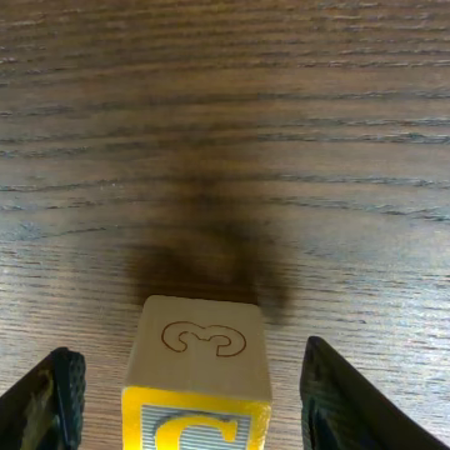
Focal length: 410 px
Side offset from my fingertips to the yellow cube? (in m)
Right by 0.005 metres.
